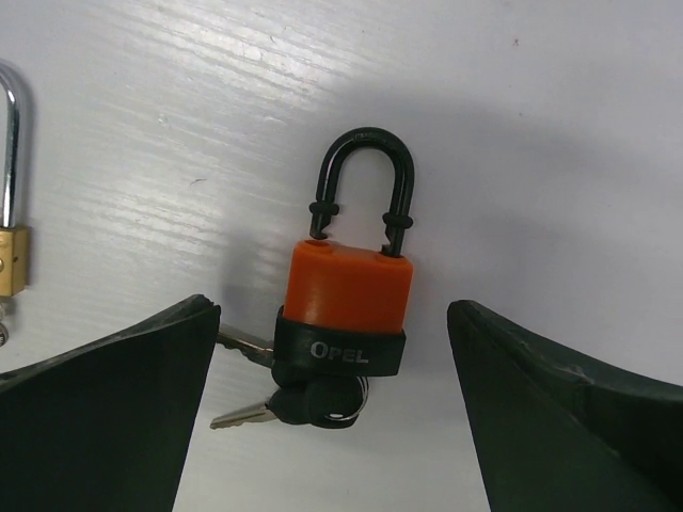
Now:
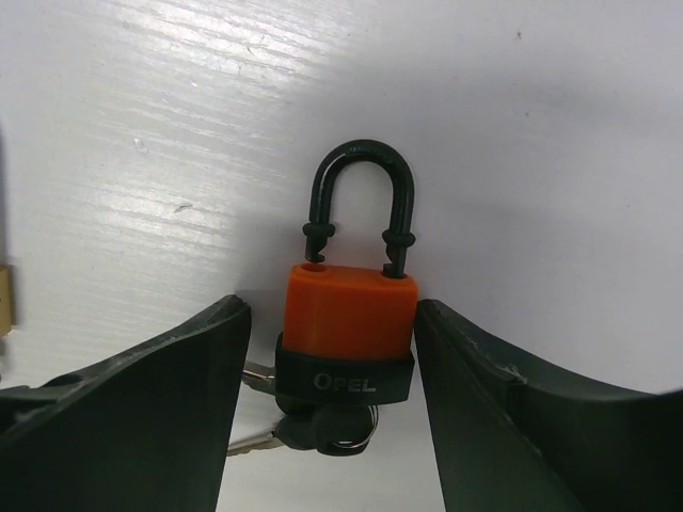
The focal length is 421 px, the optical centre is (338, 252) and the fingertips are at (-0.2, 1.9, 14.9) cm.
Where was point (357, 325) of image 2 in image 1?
[355, 297]
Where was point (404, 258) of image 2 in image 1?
[402, 239]
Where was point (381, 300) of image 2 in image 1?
[379, 274]
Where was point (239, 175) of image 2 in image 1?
[253, 154]
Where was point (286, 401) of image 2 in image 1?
[282, 372]
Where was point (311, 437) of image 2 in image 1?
[303, 410]
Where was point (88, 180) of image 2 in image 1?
[111, 150]
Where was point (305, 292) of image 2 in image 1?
[308, 265]
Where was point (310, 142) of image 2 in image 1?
[320, 127]
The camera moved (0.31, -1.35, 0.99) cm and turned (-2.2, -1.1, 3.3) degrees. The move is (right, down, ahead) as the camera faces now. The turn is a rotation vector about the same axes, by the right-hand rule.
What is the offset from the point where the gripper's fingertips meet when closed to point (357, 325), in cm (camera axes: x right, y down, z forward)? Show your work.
Same point in image 1: (355, 297)
Lens distortion: small
Corrected for the turn = (355, 297) rotated by (2.2, 1.1, -3.3) degrees = (365, 279)
Shift in y = 279 - 325 = -46 px
Pixels from centre = 279 - 252 = 27 px
Depth = (focal length * move down - pixels from centre * move ahead) / shift = (421 * (-1.35) - 27 * 0.99) / (-46) = (-568.35 - 26.73) / (-46) = -595.08 / (-46) = 12.9 cm
Right of the camera = (x - centre x) * depth / focal length = (357 - 338) * 12.9 / 421 = 0.6 cm
Down from the camera = (y - centre y) * depth / focal length = (325 - 252) * 12.9 / 421 = 2.2 cm
Offset = (right, down, depth) - fingertips = (0.6, 2.2, 12.9) - (-0.2, 1.9, 14.9) = (0.8, 0.3, -2.0) cm
Would the fingertips close on that exact spot? maybe
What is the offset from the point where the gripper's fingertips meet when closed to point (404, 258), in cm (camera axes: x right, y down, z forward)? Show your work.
Same point in image 1: (402, 239)
Lens distortion: small
Corrected for the turn = (402, 239) rotated by (2.2, 1.1, -3.3) degrees = (409, 219)
Shift in y = 219 - 258 = -39 px
Pixels from centre = 219 - 252 = -33 px
Depth = (focal length * move down - pixels from centre * move ahead) / shift = (421 * (-1.35) - (-33) * 0.99) / (-39) = (-568.35 - (-32.67)) / (-39) = -535.68 / (-39) = 13.7 cm
Right of the camera = (x - centre x) * depth / focal length = (404 - 338) * 13.7 / 421 = 2.1 cm
Down from the camera = (y - centre y) * depth / focal length = (258 - 252) * 13.7 / 421 = 0.2 cm
Offset = (right, down, depth) - fingertips = (2.1, 0.2, 13.7) - (-0.2, 1.9, 14.9) = (2.3, -1.7, -1.2) cm
Would the fingertips close on that exact spot? no
